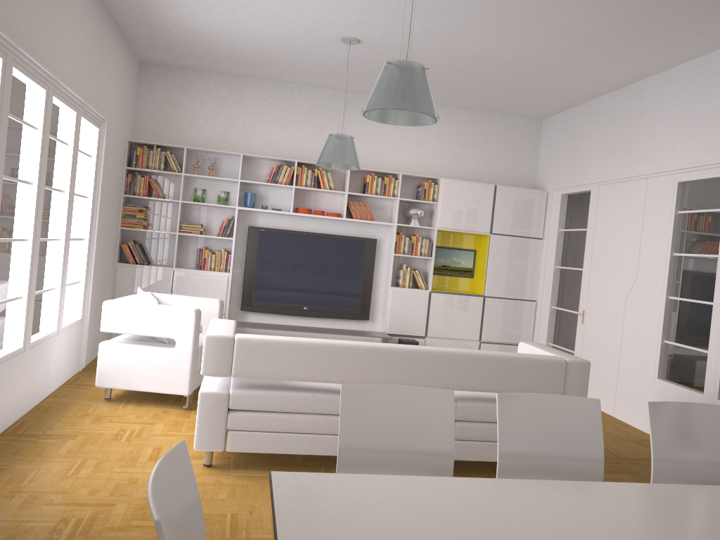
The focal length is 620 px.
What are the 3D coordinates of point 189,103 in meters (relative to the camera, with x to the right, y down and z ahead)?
(-2.14, -1.92, 7.82)

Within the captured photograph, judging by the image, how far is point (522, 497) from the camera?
2.02m

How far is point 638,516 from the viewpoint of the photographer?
1.95m

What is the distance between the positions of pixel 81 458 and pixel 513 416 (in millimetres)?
2760

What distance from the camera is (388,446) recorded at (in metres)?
2.48

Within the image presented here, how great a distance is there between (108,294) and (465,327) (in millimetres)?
4409

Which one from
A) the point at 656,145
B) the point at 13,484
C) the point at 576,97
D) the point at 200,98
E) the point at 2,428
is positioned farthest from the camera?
the point at 200,98

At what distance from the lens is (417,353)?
161 inches

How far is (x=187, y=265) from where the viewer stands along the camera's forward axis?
779cm

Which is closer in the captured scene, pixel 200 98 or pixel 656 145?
pixel 656 145

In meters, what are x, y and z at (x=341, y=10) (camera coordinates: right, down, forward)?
(-0.16, -2.13, 5.39)

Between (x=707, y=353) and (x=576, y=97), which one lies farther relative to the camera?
(x=576, y=97)

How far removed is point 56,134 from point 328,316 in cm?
410

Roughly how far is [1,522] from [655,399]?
529 centimetres

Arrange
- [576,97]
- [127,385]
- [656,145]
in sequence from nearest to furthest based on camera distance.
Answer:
1. [127,385]
2. [656,145]
3. [576,97]

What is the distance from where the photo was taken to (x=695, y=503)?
2112mm

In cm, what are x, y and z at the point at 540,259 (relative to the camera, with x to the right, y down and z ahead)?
(240, 4, 831)

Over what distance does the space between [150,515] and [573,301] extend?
6.41 metres

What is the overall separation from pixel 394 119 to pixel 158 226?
4752 mm

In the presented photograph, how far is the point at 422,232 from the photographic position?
832cm

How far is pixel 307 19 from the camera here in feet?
18.6

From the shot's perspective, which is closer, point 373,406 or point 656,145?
point 373,406

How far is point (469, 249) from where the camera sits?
8441mm
